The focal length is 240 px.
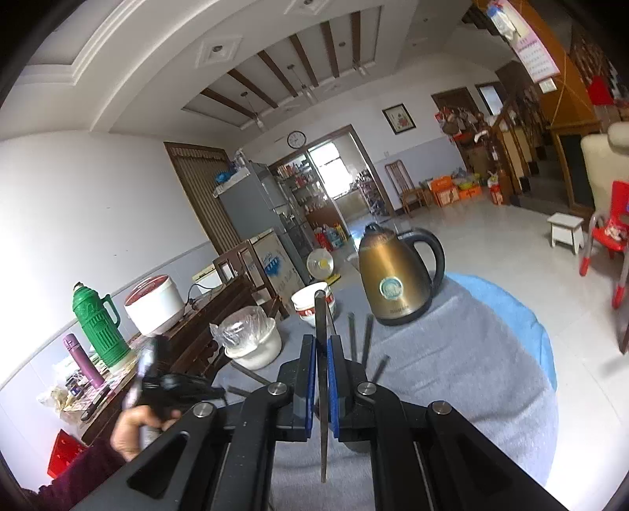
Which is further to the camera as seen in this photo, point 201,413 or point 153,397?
point 153,397

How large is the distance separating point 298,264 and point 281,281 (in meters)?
0.680

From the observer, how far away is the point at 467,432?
0.051m

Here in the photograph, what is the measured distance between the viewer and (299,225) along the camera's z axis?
3753 millimetres

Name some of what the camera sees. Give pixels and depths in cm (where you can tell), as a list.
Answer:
- red-and-white bowl (309, 303)
- gold kettle (393, 279): 50.9 cm

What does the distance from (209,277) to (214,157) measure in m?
2.492

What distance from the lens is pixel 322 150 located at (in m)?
4.358

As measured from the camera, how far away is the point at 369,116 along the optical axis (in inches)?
150.13

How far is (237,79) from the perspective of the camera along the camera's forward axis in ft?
6.653

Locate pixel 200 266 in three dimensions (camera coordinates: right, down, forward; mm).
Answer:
(-1221, -112, 2294)

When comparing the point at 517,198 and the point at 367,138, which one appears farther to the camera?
the point at 367,138

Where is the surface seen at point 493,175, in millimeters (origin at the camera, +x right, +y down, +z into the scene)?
(2295, -1331, 2341)

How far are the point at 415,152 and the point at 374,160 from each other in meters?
0.836

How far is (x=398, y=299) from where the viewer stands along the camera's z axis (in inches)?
20.32

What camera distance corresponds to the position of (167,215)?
204.8 centimetres

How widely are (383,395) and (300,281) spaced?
9.570 ft

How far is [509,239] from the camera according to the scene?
5.444ft

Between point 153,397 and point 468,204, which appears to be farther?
point 468,204
